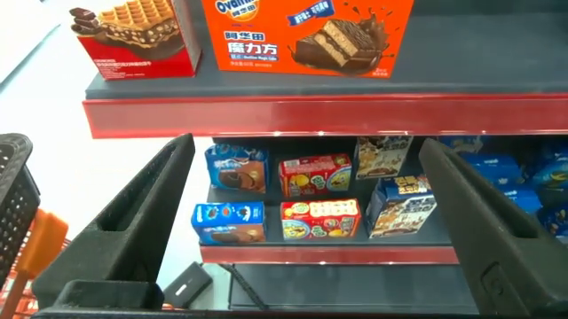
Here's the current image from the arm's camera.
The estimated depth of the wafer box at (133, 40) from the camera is 26.1 cm.
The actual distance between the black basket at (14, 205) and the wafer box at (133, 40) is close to 21.0 cm.
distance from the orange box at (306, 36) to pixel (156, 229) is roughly 21.9 cm
